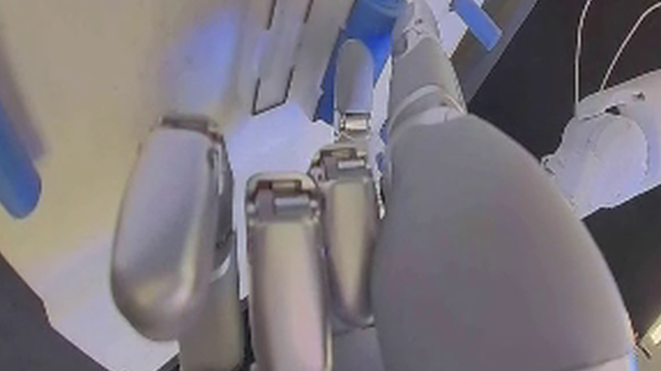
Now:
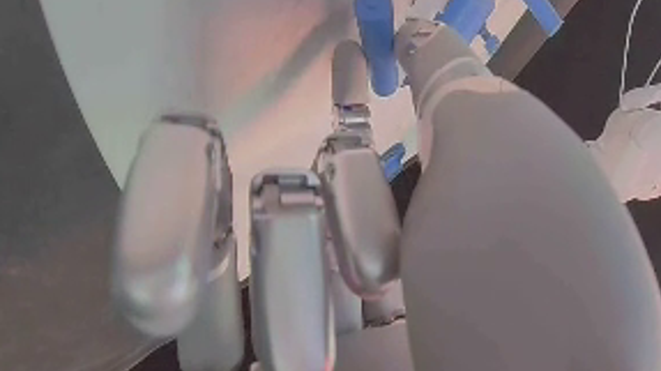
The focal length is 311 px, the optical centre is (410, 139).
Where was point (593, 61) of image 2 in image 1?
[545, 75]
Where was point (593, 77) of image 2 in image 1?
[546, 91]
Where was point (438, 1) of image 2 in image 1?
[345, 21]
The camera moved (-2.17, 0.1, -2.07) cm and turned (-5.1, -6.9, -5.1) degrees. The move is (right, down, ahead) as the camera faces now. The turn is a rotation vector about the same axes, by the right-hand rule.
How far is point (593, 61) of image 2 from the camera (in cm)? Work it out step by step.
Same point in image 1: (545, 75)
Lens distortion: too large to triangulate
Estimated depth: about 67.0 cm
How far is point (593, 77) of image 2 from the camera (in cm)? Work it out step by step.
Same point in image 1: (546, 91)
Lens distortion: too large to triangulate
Estimated depth: about 68.1 cm
